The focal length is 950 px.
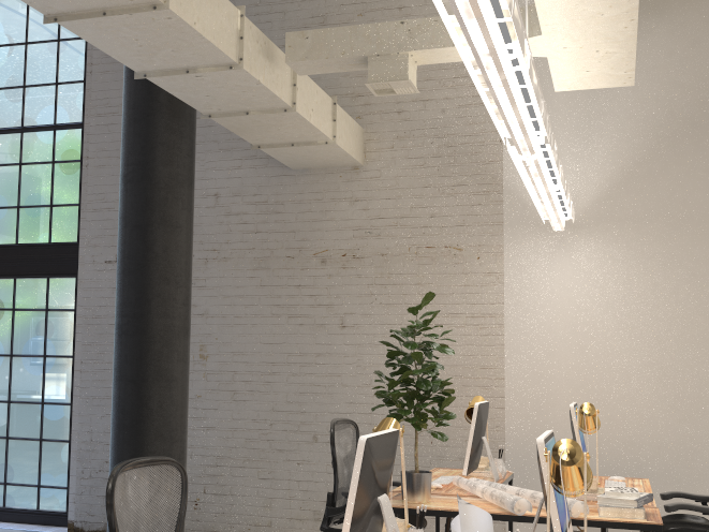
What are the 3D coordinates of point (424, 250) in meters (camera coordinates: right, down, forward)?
(0.53, -0.12, 7.32)

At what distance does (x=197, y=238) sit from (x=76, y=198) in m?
1.48

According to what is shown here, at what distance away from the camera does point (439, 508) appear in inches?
183

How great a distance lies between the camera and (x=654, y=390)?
267 inches

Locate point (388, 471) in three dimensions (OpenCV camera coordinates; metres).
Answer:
(0.11, 0.69, 3.22)

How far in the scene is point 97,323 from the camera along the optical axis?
26.2 ft

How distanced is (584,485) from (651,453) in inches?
171

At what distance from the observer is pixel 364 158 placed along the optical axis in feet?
24.7

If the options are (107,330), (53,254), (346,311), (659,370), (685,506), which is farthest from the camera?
(53,254)

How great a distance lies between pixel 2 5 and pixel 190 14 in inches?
214

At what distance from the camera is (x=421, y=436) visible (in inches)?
283

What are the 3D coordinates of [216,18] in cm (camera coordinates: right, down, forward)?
(-69, -123, 470)

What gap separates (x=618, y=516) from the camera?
452cm

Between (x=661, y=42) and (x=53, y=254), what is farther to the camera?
(x=53, y=254)

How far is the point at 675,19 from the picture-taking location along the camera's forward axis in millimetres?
7025

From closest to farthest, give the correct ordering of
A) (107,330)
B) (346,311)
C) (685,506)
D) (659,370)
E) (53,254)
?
(685,506)
(659,370)
(346,311)
(107,330)
(53,254)

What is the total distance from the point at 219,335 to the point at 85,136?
218 cm

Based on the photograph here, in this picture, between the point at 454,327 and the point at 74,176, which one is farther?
the point at 74,176

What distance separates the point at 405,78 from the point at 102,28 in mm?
1609

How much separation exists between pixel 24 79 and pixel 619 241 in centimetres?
558

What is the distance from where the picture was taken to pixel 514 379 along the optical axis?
7.05m

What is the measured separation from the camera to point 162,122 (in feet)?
21.2

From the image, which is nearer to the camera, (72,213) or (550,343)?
(550,343)
